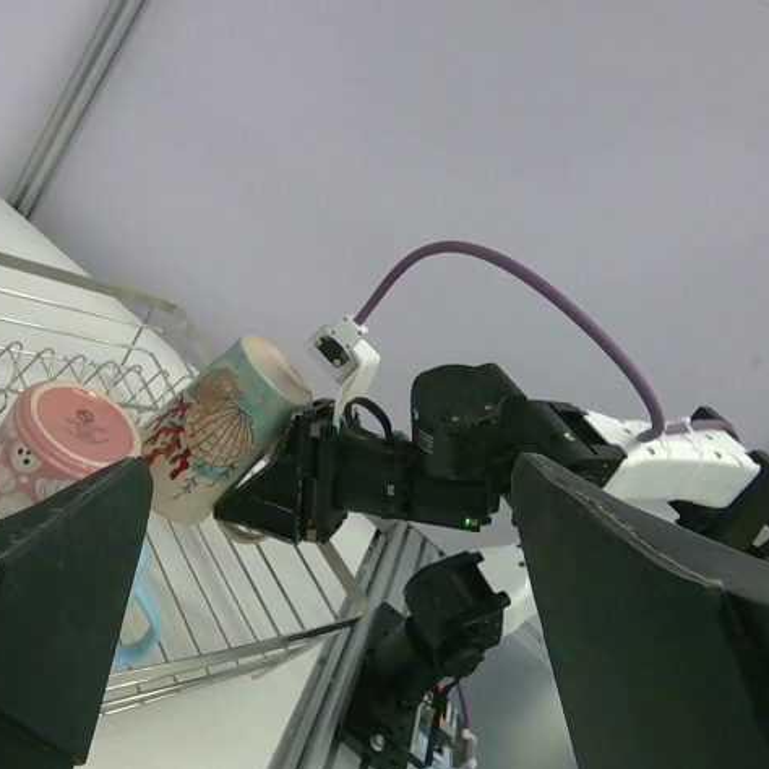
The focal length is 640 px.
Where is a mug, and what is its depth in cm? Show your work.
Location: (216, 429)
Endpoints: (178, 393), (253, 465)
Apparent span = √((253 − 178)² + (465 − 393)²) = 104 px
Actual span ≈ 7.8 cm
Distance = focal length × actual span ÷ apparent span = 640 × 7.8 ÷ 104 = 48.0 cm
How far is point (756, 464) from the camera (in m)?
0.532
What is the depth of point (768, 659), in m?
0.062
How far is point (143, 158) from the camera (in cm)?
88.7
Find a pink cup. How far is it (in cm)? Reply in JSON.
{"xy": [62, 430], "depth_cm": 38.4}
